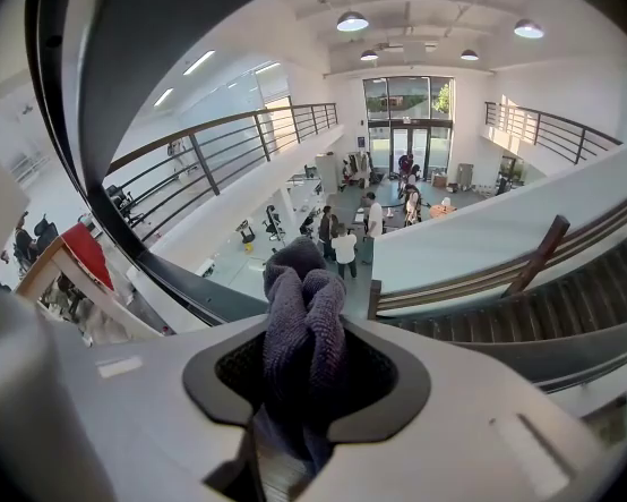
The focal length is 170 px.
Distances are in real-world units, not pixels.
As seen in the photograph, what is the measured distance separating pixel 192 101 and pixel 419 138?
331.41 inches

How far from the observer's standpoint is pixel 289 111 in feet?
10.738

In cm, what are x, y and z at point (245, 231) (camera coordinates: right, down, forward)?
(-263.7, -72.0, 625.0)

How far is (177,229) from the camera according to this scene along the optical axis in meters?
1.486

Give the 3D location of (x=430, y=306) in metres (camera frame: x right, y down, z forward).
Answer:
(1.714, 0.840, 2.188)

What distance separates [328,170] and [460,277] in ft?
21.558

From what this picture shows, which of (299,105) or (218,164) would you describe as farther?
(299,105)

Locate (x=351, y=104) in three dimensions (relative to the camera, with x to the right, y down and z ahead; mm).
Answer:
(1467, -5498, 5067)

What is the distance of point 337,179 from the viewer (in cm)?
730.1

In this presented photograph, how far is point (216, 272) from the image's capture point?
5161 mm

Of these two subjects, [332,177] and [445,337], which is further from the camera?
[332,177]

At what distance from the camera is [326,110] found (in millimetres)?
4546

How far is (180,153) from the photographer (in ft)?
4.332

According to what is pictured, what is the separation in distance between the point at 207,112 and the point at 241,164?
4345 mm

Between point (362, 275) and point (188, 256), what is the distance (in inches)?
131.60

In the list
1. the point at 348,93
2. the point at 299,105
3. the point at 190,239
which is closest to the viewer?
the point at 190,239

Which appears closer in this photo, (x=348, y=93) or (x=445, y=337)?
(x=445, y=337)

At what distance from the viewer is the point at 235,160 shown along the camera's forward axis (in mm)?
1990

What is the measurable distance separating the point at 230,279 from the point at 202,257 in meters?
3.640

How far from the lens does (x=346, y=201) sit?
6.365m

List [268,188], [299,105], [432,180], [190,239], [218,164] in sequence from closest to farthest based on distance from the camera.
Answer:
[190,239] → [218,164] → [268,188] → [299,105] → [432,180]

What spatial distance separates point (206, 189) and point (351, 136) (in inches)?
252.00

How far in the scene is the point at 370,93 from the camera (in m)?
4.661
